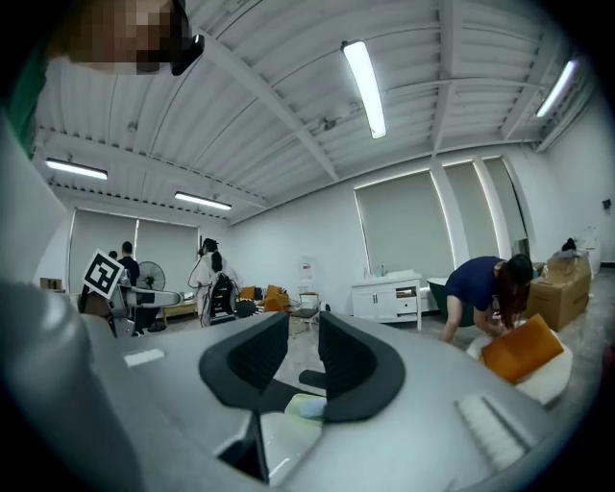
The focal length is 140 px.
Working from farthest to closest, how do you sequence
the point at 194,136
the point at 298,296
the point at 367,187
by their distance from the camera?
the point at 298,296, the point at 367,187, the point at 194,136

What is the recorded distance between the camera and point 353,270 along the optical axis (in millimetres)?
2586

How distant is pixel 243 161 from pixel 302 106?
1.285 meters

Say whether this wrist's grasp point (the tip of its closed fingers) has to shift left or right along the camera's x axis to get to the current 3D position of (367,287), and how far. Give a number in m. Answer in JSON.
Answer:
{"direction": "right", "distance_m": 0.914}

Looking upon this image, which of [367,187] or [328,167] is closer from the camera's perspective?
[328,167]

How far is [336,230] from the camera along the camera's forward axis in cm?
284.0

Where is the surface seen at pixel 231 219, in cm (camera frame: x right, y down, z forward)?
(-236.1, -67.3, 437.9)

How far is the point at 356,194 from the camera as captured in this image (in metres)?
2.762

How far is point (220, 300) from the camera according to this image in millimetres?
1309

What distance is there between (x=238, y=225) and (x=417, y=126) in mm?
4876

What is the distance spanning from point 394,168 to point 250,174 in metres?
2.759

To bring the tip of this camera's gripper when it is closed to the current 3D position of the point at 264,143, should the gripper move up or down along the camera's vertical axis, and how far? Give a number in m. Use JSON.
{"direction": "up", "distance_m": 1.451}

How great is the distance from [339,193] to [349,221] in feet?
2.082

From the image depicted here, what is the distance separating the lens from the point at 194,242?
11.835 ft

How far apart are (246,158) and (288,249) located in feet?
6.744

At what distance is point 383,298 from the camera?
5.971 feet

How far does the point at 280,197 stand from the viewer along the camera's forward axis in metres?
3.381

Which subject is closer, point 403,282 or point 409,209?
point 403,282

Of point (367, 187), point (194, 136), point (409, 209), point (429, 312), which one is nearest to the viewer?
point (194, 136)

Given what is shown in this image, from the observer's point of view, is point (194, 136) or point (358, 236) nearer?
point (194, 136)

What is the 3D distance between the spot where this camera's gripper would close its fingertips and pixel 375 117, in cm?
192.5

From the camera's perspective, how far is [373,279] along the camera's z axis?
213.6cm

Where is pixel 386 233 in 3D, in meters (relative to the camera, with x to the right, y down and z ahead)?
(1.485, -0.117, 2.424)

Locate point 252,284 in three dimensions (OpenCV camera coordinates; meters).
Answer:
(-1.437, 1.225, 3.788)

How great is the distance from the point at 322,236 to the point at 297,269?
2.957ft

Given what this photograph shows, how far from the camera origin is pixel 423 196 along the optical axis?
2155 mm

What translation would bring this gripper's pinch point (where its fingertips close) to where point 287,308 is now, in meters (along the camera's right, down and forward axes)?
(-0.348, 1.404, 2.810)
